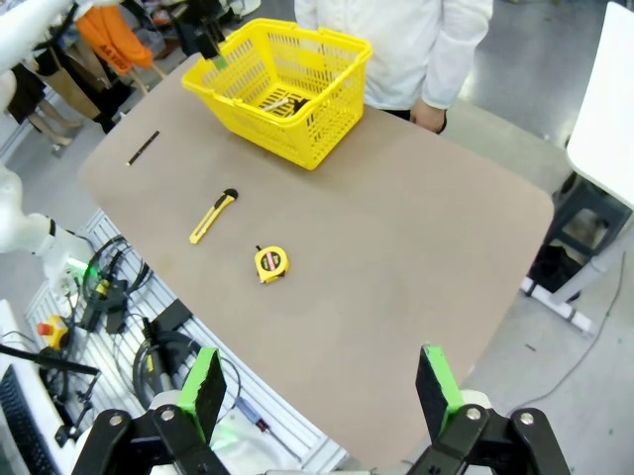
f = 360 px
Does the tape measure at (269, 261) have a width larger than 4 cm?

Yes.

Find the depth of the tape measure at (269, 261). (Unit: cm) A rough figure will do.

65 cm.

